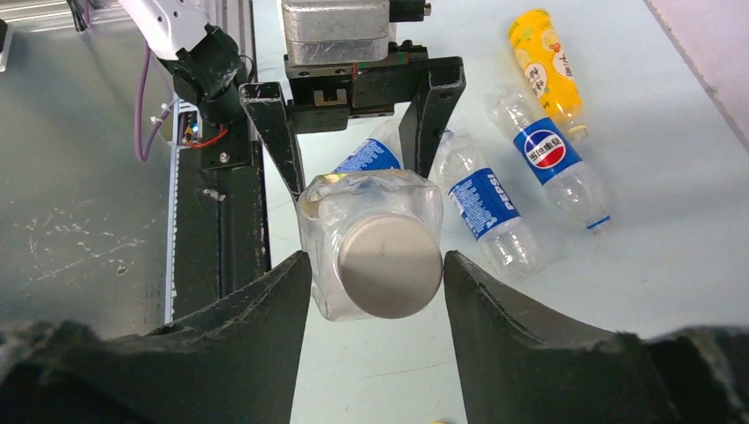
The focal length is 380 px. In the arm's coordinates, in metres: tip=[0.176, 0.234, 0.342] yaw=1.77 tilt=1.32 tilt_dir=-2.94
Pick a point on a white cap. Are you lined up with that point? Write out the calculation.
White cap: pixel (391, 255)
Spot straight below the gripper: (375, 258)
Offset right in the image ≈ 0.006 m
Offset up in the image ≈ -0.002 m
Image right, in the arm's axes = (cos(yaw), sin(yaw)) = (cos(1.77), sin(1.77)) = (-0.198, 0.980)
Image up, in the arm's axes = (-sin(yaw), cos(yaw)) = (-0.980, -0.198)
Move = offset right × image right + offset up × image up = 0.006 × (-0.198, 0.980) + (-0.002) × (-0.980, -0.198) = (0.001, 0.006) m
Goal = tip + move = (0.176, 0.234) + (0.001, 0.006) = (0.177, 0.240) m
Length of the move = √(0.001² + 0.006²) = 0.006 m
Lined up (within 0.02 m)? 0.006 < 0.02, so yes
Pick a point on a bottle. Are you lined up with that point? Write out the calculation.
Bottle: pixel (466, 178)
Spot straight below the gripper: (375, 258)
Offset right in the image ≈ 0.109 m
Offset up in the image ≈ 0.198 m
Image right, in the arm's axes = (cos(yaw), sin(yaw)) = (cos(1.77), sin(1.77)) = (-0.198, 0.980)
Image up, in the arm's axes = (-sin(yaw), cos(yaw)) = (-0.980, -0.198)
Move = offset right × image right + offset up × image up = 0.109 × (-0.198, 0.980) + 0.198 × (-0.980, -0.198) = (-0.216, 0.068) m
Goal = tip + move = (0.176, 0.234) + (-0.216, 0.068) = (-0.040, 0.302) m
Length of the move = √((-0.216)² + 0.068²) = 0.226 m
Lined up (within 0.02 m)? 0.226 ≥ 0.02, so no
